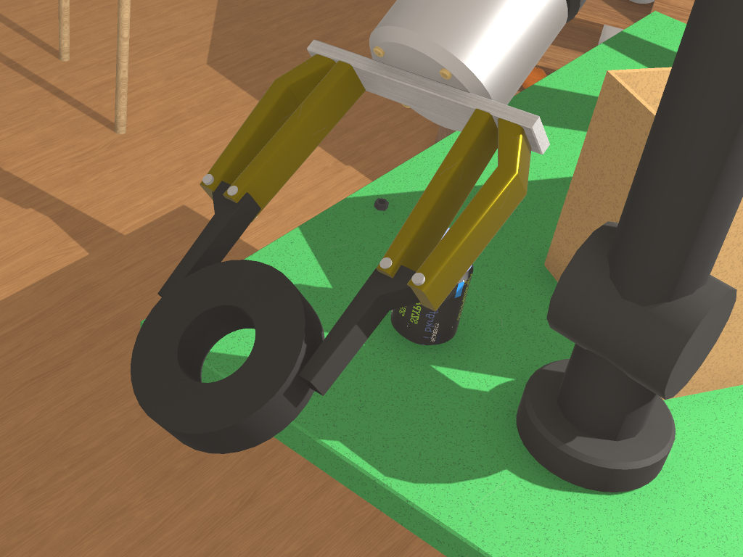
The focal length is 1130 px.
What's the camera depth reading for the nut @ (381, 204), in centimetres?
116.0 cm.
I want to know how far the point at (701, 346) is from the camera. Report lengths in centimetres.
84.3 cm.
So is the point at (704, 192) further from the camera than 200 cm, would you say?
No.
